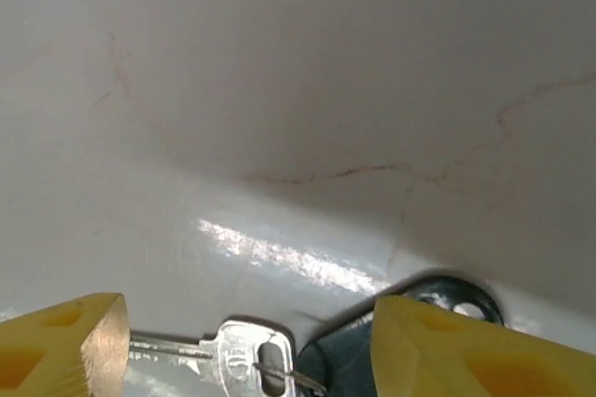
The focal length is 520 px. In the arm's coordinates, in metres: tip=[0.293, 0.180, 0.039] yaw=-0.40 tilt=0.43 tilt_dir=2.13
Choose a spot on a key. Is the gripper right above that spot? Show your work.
Key: at (252, 360)
Going straight down, the gripper lands at: (290, 257)
Offset right in the image ≈ -0.009 m
Offset up in the image ≈ -0.030 m
Image right, in the arm's axes = (cos(yaw), sin(yaw)) = (cos(-0.40), sin(-0.40)) = (0.921, -0.389)
Image up, in the arm's axes = (-sin(yaw), cos(yaw)) = (0.389, 0.921)
Move = offset right × image right + offset up × image up = -0.009 × (0.921, -0.389) + (-0.030) × (0.389, 0.921) = (-0.020, -0.024) m
Target = tip + move = (0.293, 0.180) + (-0.020, -0.024) = (0.273, 0.156) m
Length of the move = √((-0.020)² + (-0.024)²) = 0.031 m
Lined up (within 0.02 m)? 0.031 ≥ 0.02, so no
